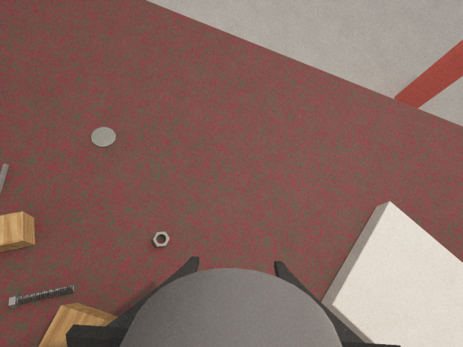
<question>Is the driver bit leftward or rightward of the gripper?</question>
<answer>Left.</answer>
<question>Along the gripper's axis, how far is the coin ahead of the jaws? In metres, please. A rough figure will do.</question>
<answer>0.12 m.</answer>
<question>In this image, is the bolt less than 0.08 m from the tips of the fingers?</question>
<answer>No.</answer>
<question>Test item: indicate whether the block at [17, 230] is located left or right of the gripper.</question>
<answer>Left.</answer>
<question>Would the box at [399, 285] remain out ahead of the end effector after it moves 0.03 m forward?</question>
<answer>Yes.</answer>
